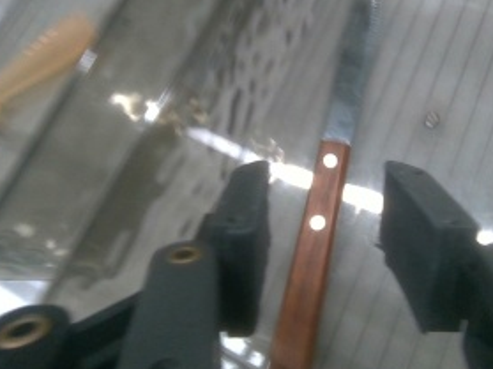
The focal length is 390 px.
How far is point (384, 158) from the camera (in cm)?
17.5
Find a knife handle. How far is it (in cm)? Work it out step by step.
Location: (292, 350)
Edge pixels: (293, 257), (328, 263)
Apparent span = sqrt((328 - 293)^2 + (263 - 257)^2) = 36 px
Actual span ≈ 1.5 cm
Distance from the camera = focal length * actual span / apparent span = 390 * 1.5 / 36 = 16.2 cm
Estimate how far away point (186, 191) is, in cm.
18.4
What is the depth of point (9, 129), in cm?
20.7
